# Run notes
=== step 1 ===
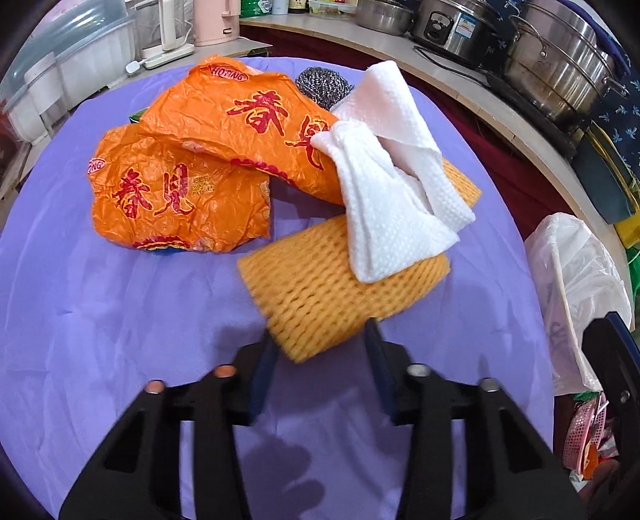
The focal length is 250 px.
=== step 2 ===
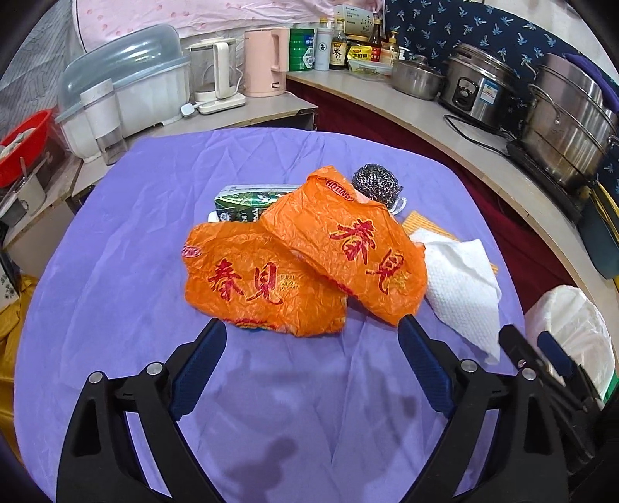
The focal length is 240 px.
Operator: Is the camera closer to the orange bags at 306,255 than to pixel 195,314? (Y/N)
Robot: Y
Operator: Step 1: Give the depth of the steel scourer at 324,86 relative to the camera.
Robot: Approx. 18.8 cm
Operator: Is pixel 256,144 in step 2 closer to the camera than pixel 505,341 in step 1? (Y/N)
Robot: N
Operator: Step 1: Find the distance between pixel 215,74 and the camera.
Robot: Approx. 10.5 cm
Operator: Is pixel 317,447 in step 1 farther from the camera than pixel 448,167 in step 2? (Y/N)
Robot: N
